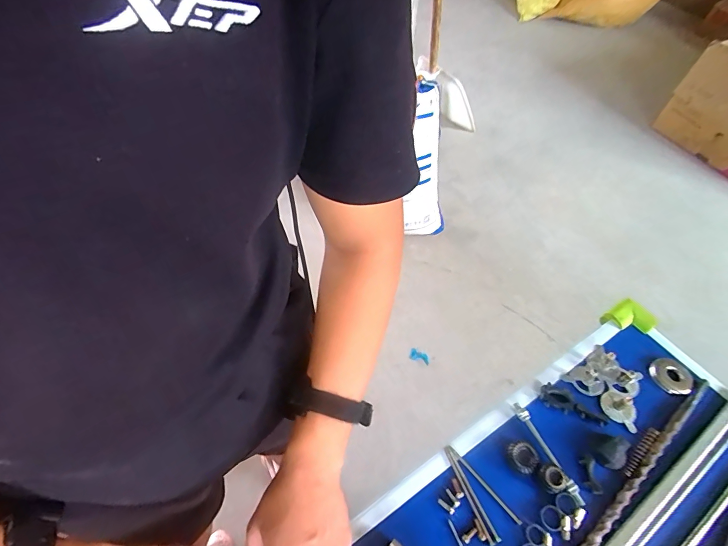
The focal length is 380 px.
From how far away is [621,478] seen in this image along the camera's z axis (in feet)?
1.512

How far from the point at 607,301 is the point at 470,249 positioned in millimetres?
569

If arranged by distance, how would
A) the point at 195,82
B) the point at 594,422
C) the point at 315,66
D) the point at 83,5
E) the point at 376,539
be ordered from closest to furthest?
the point at 83,5 → the point at 195,82 → the point at 315,66 → the point at 376,539 → the point at 594,422

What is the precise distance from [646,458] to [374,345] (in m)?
0.391

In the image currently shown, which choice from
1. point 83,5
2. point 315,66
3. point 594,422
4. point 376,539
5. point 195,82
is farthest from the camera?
point 594,422

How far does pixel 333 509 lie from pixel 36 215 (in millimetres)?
337

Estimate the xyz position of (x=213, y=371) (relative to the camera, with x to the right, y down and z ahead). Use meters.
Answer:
(-0.108, 0.071, 0.272)

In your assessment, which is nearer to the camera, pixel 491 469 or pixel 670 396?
pixel 491 469

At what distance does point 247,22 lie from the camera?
5.65 inches

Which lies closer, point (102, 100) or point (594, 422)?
point (102, 100)

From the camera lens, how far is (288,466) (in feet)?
1.147

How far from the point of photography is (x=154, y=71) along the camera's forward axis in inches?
5.39

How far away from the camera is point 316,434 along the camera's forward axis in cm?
34.7

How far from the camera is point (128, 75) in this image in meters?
0.132

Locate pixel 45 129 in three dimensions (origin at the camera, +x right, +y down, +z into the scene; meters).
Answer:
(-0.107, -0.048, 0.127)

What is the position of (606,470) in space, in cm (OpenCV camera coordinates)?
(29.8, 24.4, 46.5)

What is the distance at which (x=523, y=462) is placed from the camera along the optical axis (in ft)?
1.504

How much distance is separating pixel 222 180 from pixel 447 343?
1.291m

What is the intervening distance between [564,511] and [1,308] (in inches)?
21.35

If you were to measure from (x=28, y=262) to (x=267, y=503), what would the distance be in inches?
11.68

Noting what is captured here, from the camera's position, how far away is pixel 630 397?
0.522 meters

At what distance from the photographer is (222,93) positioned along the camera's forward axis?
15.7 centimetres

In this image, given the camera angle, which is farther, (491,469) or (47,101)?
(491,469)
